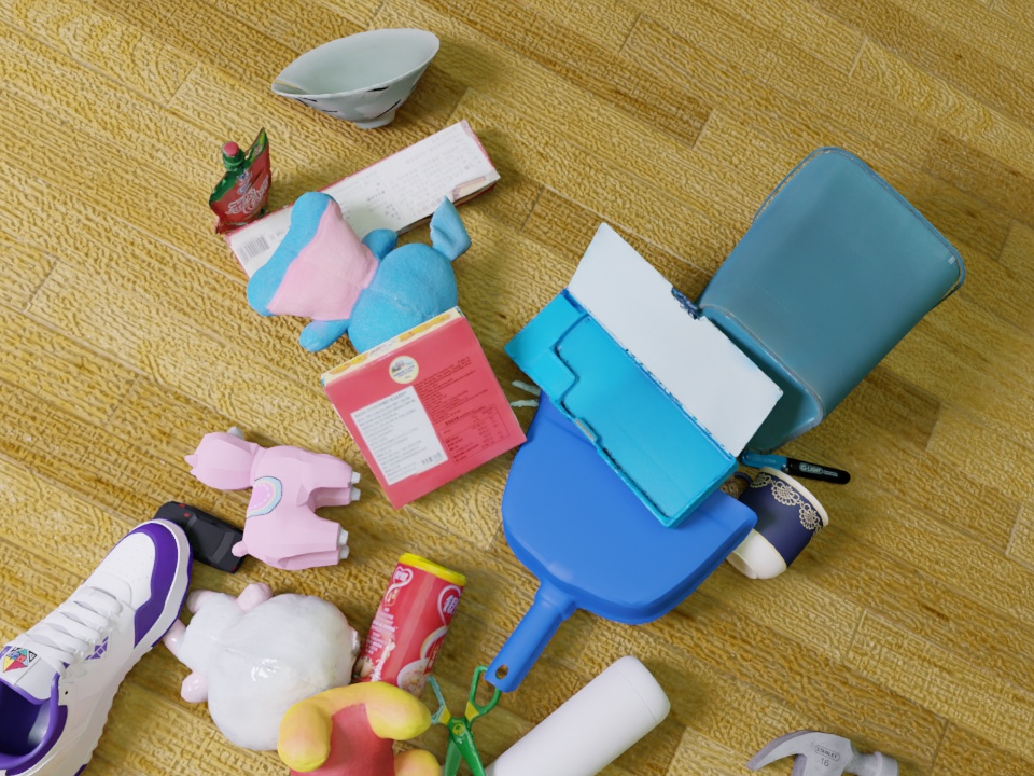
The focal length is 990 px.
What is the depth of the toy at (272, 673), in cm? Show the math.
Opposite edges: (163, 641), (359, 641)
Real size parallel to the image plane ≈ 17.2 cm
Size in pixels = 359 − 163 = 196 px
Depth = focal length × real size ÷ size in pixels = 990 × 17.2 ÷ 196 = 86.9 cm
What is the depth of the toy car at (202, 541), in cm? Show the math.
Opposite edges: (154, 517), (244, 559)
Real size parallel to the image plane ≈ 9.1 cm
Size in pixels = √((244 − 154)² + (559 − 517)²) = 99 px
Depth = focal length × real size ÷ size in pixels = 990 × 9.1 ÷ 99 = 91.0 cm
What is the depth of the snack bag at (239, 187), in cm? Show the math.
Opposite edges: (260, 129), (240, 227)
Real size parallel to the image plane ≈ 9.3 cm
Size in pixels = √((260 − 240)² + (227 − 129)²) = 100 px
Depth = focal length × real size ÷ size in pixels = 990 × 9.3 ÷ 100 = 92.1 cm
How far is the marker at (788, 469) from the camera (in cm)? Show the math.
Opposite edges: (740, 455), (850, 480)
Real size parallel to the image plane ≈ 11.9 cm
Size in pixels = √((850 − 740)² + (480 − 455)²) = 113 px
Depth = focal length × real size ÷ size in pixels = 990 × 11.9 ÷ 113 = 104.3 cm
